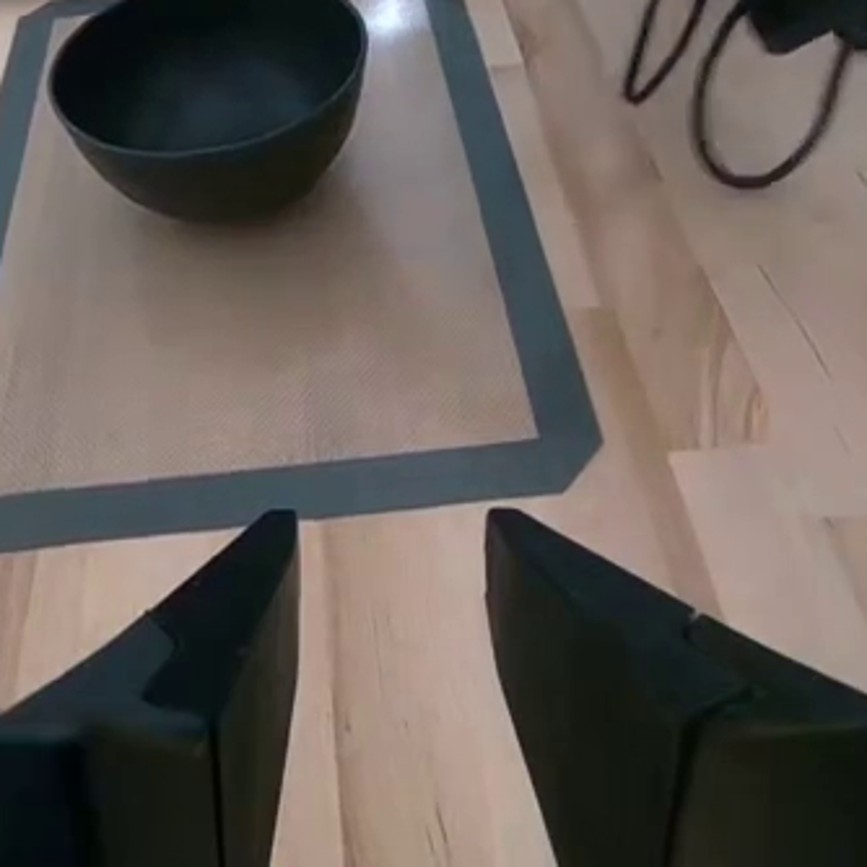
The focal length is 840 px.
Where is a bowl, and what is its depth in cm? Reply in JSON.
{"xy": [211, 89], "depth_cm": 45.3}
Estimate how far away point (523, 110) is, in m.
0.462
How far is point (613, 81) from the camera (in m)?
0.470
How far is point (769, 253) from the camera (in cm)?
38.6
